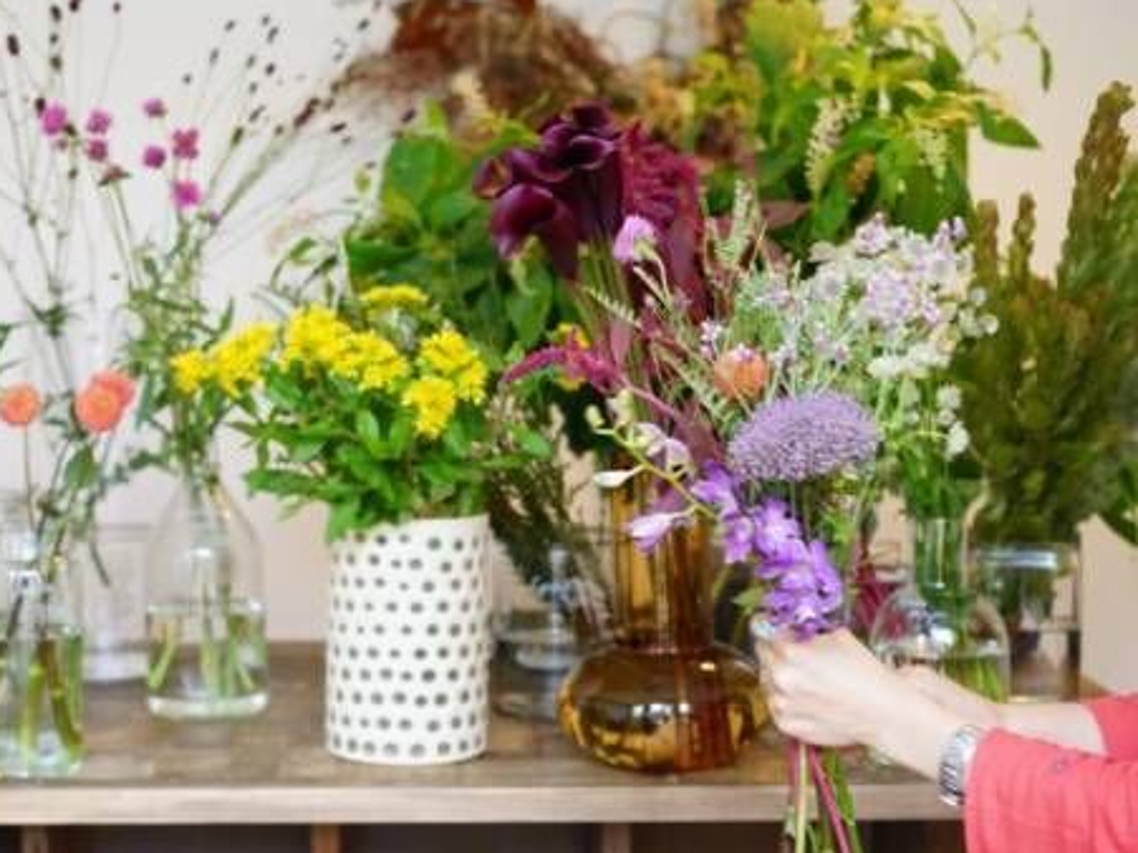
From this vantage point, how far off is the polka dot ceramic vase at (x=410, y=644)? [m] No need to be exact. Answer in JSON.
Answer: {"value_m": 2.3}
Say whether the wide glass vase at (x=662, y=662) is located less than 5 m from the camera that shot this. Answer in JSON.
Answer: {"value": true}
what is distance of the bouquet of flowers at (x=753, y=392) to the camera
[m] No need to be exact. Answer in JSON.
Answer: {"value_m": 1.9}
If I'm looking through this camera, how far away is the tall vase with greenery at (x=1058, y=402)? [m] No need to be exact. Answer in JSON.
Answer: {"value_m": 2.4}
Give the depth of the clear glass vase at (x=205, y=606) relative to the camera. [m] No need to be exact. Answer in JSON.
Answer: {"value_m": 2.5}
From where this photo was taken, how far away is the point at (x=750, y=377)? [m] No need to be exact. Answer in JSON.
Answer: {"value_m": 1.9}
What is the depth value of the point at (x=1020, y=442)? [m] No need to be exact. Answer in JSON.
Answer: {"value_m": 2.5}
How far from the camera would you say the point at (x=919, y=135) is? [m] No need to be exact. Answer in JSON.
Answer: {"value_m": 2.4}
